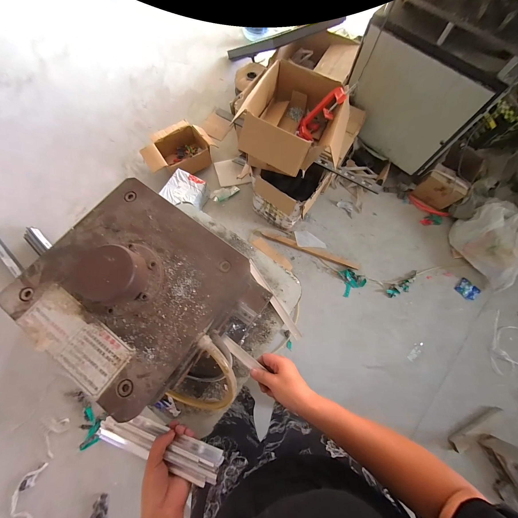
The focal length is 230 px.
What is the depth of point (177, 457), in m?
0.37
